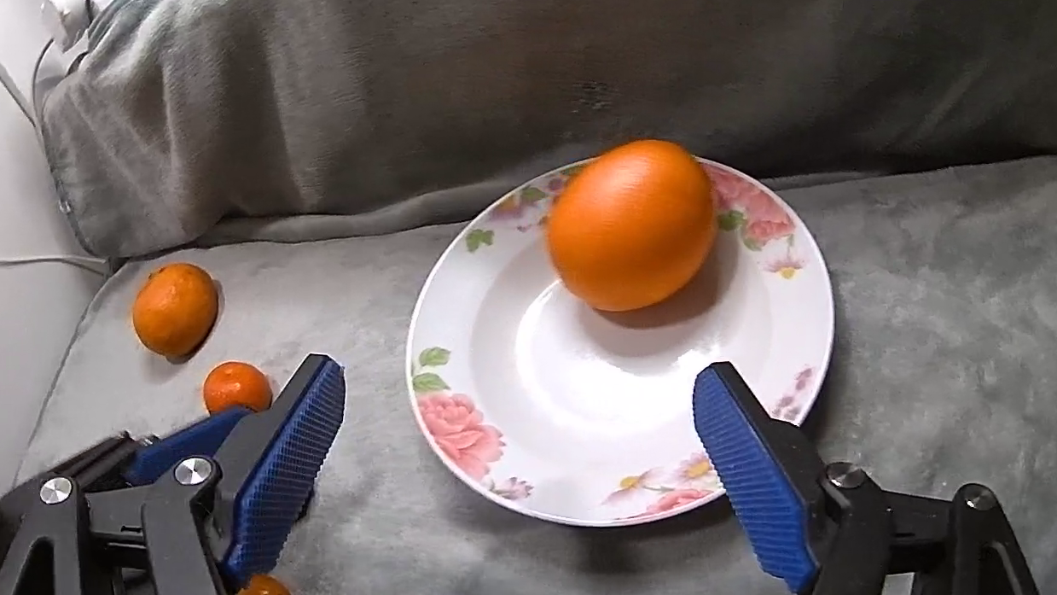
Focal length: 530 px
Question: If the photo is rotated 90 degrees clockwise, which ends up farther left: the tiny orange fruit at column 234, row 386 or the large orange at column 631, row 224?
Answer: the tiny orange fruit

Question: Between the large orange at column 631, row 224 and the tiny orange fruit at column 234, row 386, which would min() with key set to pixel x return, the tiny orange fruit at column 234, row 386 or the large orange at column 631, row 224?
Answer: the tiny orange fruit

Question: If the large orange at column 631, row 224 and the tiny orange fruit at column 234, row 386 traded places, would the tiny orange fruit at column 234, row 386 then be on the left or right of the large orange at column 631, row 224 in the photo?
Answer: right

